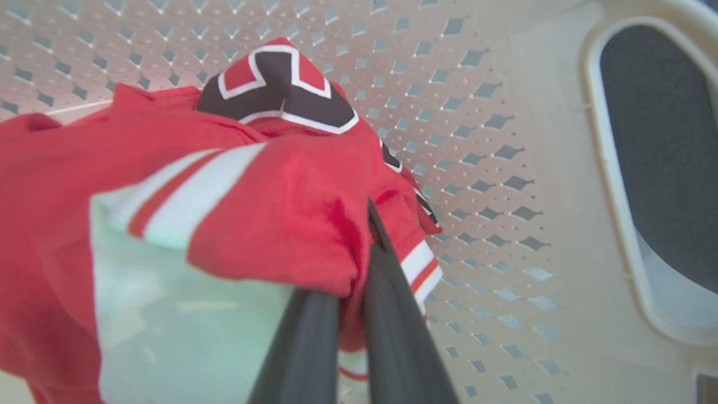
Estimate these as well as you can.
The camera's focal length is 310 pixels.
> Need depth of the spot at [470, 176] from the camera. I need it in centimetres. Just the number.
13.1
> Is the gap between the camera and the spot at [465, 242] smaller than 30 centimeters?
Yes
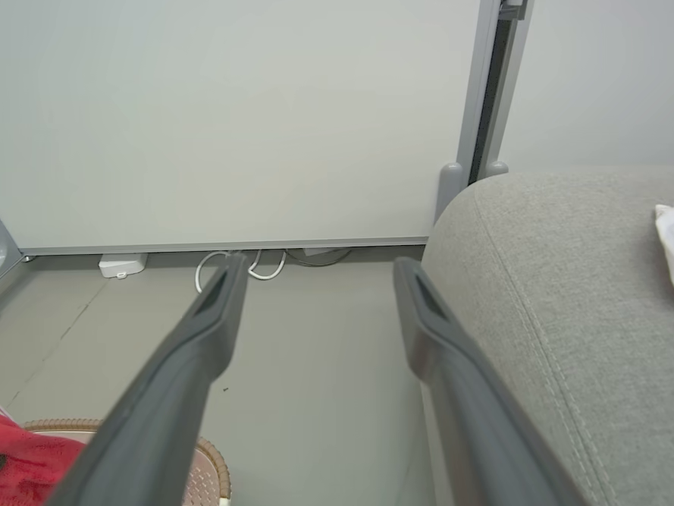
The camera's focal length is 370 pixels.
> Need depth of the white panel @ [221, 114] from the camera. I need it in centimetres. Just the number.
62.1
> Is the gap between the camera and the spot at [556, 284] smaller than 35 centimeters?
Yes
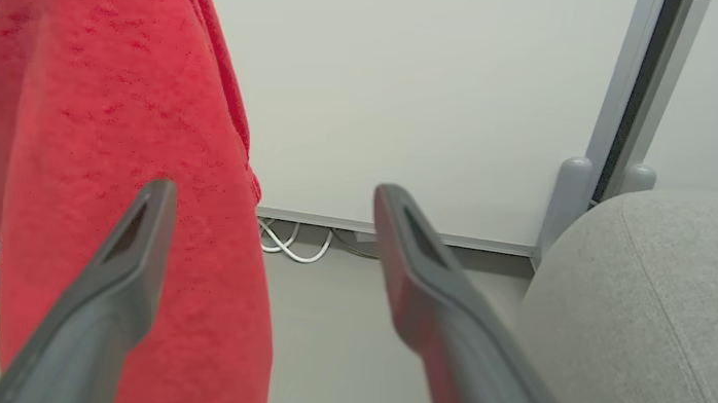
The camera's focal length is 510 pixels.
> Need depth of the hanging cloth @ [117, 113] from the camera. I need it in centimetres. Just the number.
10.6
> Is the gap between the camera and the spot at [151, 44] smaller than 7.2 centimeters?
No
